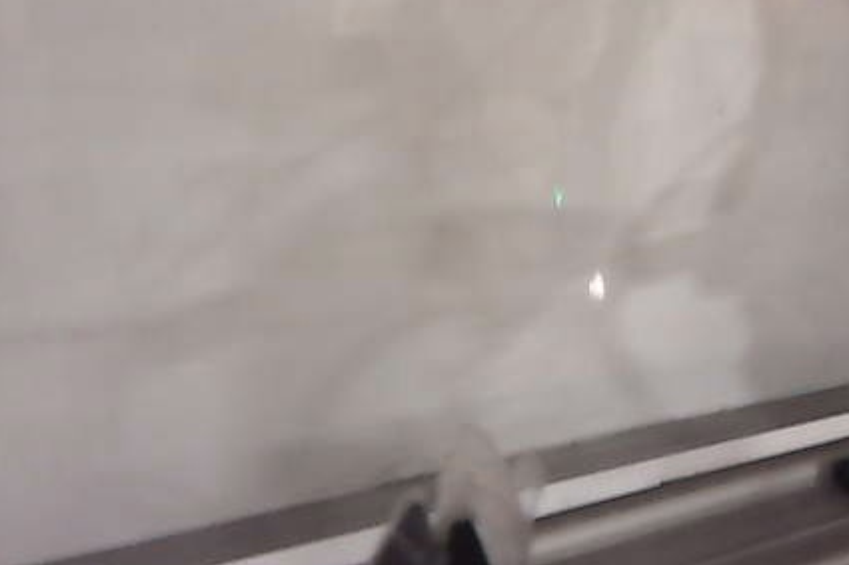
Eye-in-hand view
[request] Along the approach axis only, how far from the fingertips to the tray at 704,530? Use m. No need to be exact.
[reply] 0.22
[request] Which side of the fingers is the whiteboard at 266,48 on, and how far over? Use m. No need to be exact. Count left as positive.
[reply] 0.07
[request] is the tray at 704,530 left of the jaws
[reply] No
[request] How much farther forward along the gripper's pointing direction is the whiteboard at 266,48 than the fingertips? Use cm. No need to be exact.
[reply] 19
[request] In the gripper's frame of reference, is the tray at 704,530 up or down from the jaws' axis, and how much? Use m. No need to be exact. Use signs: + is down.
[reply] 0.27
